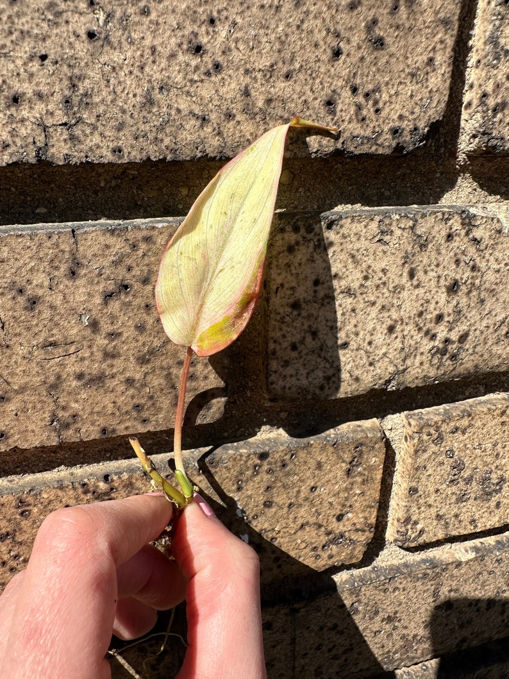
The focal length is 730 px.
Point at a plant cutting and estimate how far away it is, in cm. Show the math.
Position in the image: (218, 269)
Opposite edges: (153, 481), (273, 128)
Apparent size = sqrt((273 - 153)^2 + (481 - 128)^2) = 373 px
Real size ≈ 11.1 cm
Distance = focal length * real size / apparent size = 730 * 11.1 / 373 = 21.7 cm
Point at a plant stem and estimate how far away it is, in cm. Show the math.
Position in the image: (178, 427)
Opposite edges: (184, 494), (188, 346)
Apparent size = sqrt((188 - 184)^2 + (494 - 346)^2) = 148 px
Real size ≈ 4.8 cm
Distance = focal length * real size / apparent size = 730 * 4.8 / 148 = 23.7 cm
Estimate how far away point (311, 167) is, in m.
0.243
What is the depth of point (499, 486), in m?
0.297
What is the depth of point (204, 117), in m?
0.226
